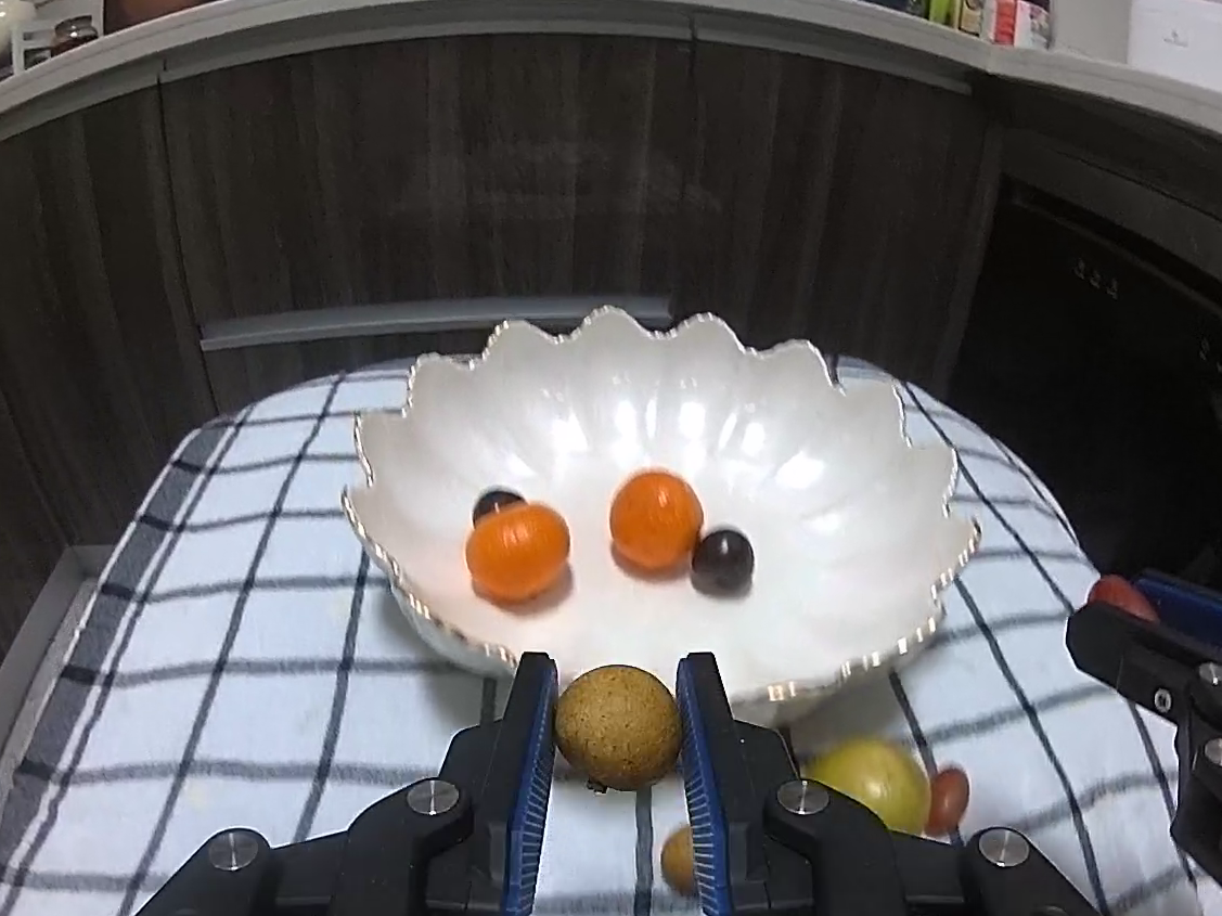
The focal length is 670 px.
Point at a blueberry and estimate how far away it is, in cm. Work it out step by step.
Position in the image: (722, 566)
Edges: (722, 528), (722, 594)
Apparent size = 594 − 528 = 66 px
True size ≈ 3.1 cm
Distance from the camera = focal length × true size / apparent size = 670 × 3.1 / 66 = 31.5 cm
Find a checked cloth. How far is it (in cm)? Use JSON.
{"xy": [246, 678], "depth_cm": 25.1}
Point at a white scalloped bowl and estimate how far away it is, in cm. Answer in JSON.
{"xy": [813, 467], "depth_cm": 36.7}
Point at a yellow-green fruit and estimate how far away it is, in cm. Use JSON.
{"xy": [879, 776], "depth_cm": 19.0}
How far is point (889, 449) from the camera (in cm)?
33.6
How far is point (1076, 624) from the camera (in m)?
0.13
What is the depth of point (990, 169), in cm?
66.4
